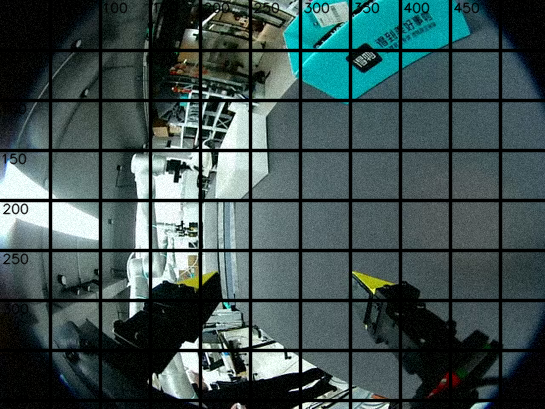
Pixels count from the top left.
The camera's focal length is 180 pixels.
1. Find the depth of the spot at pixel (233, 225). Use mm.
1078
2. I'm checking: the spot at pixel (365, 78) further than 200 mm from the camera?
Yep.
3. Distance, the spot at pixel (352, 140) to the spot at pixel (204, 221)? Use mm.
2527
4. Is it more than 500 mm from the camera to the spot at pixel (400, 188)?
Nope.
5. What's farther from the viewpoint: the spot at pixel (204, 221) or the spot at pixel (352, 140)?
spot at pixel (204, 221)
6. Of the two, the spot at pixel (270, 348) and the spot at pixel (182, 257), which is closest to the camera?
spot at pixel (270, 348)
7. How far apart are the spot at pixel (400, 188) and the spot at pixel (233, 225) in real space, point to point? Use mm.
977
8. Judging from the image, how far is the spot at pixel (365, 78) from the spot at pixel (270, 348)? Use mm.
3175
